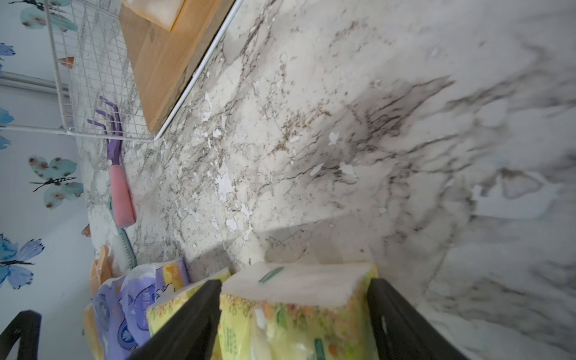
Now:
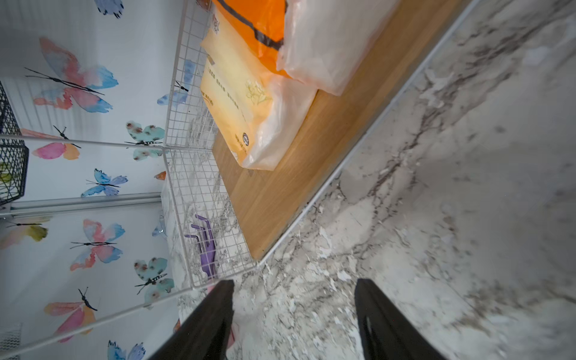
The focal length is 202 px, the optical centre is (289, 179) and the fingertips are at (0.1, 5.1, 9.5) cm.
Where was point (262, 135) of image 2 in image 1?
out of view
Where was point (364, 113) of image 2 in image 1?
out of view
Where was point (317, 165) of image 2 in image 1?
[202, 19]
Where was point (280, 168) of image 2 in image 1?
[175, 28]
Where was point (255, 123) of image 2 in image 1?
out of view
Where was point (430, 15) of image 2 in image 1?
out of view
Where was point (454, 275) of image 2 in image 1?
[279, 112]
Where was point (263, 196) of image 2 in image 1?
[161, 63]
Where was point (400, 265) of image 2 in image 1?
[251, 113]
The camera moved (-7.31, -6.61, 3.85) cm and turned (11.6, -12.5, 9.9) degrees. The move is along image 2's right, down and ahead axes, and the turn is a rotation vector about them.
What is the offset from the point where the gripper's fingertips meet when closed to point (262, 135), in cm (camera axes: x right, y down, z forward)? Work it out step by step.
Same point in image 1: out of view, so can't triangulate
Depth: about 15.6 cm
Right of the camera: about -2.0 cm
Down from the camera: about -3.1 cm
Offset = (right, down, depth) - fingertips = (-2.0, -3.1, 15.6) - (0.1, 5.1, 9.5) = (-2.1, -8.2, 6.1) cm
Is that point where the fingertips would close? no
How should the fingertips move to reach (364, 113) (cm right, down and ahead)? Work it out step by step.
Same point in image 1: out of view, so can't triangulate
Depth: about 13.7 cm
Right of the camera: about 5.1 cm
Down from the camera: about -4.1 cm
Offset = (right, down, depth) - fingertips = (5.1, -4.1, 13.7) - (0.1, 5.1, 9.5) = (5.0, -9.2, 4.2) cm
Is that point where the fingertips would close? no
